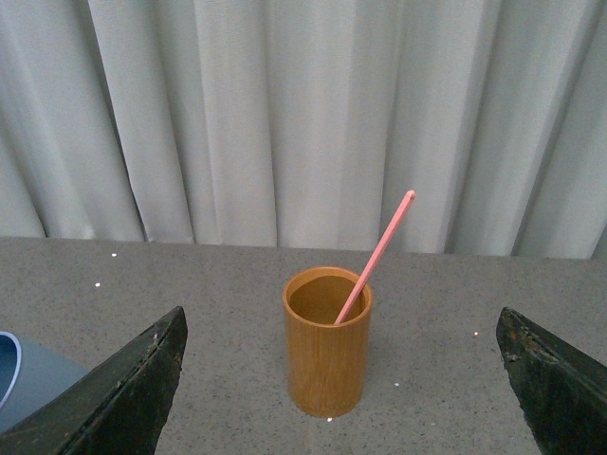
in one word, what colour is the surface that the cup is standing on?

grey

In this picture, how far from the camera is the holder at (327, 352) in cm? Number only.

32.6

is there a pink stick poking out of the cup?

yes, there is

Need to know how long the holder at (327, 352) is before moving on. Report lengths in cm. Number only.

14.7

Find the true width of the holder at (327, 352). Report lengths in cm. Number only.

7.3

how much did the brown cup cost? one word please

unknown

